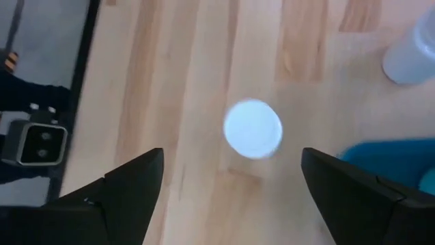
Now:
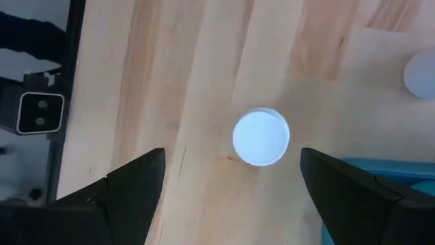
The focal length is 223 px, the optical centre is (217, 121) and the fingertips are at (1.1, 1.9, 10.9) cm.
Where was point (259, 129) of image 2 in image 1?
[251, 123]
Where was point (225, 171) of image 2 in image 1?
[227, 185]
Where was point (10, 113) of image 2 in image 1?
[15, 145]
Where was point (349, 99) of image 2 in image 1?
[337, 97]
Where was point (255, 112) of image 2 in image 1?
[244, 103]
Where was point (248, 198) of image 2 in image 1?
[254, 212]
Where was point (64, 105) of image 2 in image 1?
[66, 139]
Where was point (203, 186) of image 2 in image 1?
[205, 205]
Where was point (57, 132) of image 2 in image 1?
[58, 166]
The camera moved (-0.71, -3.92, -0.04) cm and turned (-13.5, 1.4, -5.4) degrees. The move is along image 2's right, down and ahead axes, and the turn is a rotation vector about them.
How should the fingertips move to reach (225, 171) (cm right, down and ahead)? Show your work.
In image 1: (227, 185)
Lens distortion: small
Without the rotation = (227, 185) rotated by (13.5, -1.4, 5.4) degrees = (218, 131)
Parallax in y = 131 - 171 = -40 px
Pixels from centre = 131 - 121 = 10 px
Depth = (focal length * move down - pixels from centre * move ahead) / parallax = (223 * (-3.92) - 10 * (-0.04)) / (-40) = (-874.16 - (-0.4)) / (-40) = -873.76 / (-40) = 21.8 cm
Right of the camera = (x - centre x) * depth / focal length = (225 - 217) * 21.8 / 223 = 0.8 cm
Down from the camera = (y - centre y) * depth / focal length = (171 - 121) * 21.8 / 223 = 4.9 cm
From the fingertips = (right, down, depth) - fingertips = (0.8, 4.9, 21.8) - (1.1, 1.9, 10.9) = (-0.3, 3.0, 10.9) cm
Is that point where the fingertips would close? no
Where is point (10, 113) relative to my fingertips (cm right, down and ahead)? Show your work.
In image 1: (15, 145)
Lens distortion: small
Without the rotation = (15, 145) rotated by (13.5, -1.4, 5.4) degrees = (3, 72)
Parallax in y = 72 - 113 = -41 px
Pixels from centre = 72 - 121 = -49 px
Depth = (focal length * move down - pixels from centre * move ahead) / parallax = (223 * (-3.92) - (-49) * (-0.04)) / (-41) = (-874.16 - 1.96) / (-41) = -876.12 / (-41) = 21.4 cm
Right of the camera ≈ -20.1 cm
Down from the camera ≈ -0.8 cm
From the fingertips = (right, down, depth) - fingertips = (-20.1, -0.8, 21.4) - (1.1, 1.9, 10.9) = (-21.2, -2.7, 10.5) cm
Is that point where the fingertips would close? no
